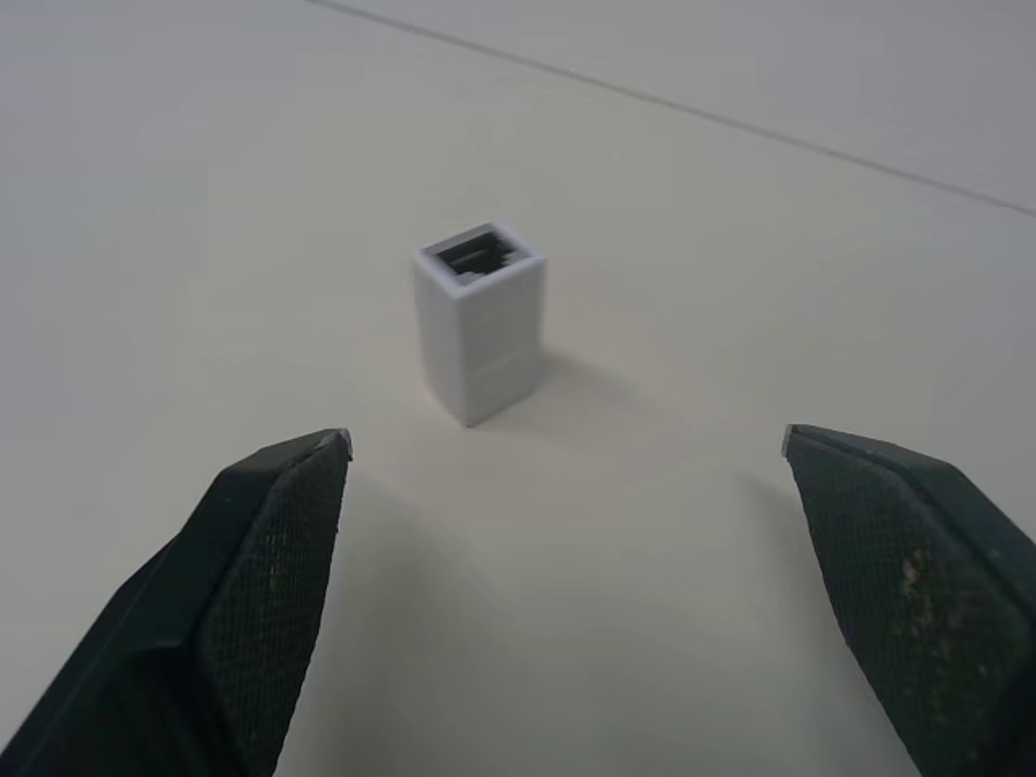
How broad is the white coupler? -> Around 2.4 centimeters across.
